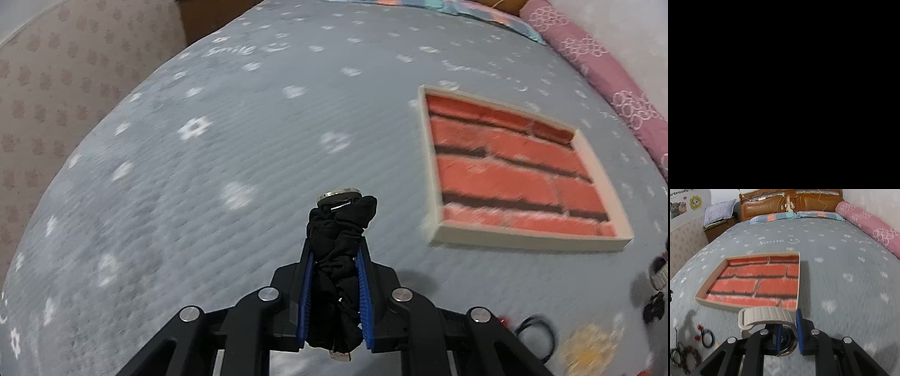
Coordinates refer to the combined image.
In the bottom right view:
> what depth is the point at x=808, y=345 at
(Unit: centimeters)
Approximately 6.4 centimeters.
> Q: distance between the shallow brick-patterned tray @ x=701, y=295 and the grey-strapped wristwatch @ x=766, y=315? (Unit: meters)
It comes to 0.338 meters.
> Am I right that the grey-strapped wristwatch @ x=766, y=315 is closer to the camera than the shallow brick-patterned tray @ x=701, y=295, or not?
Yep.
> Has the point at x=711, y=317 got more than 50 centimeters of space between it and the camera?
Nope.
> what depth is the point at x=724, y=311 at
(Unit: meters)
About 0.251 meters.
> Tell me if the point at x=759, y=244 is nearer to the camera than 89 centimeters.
Yep.
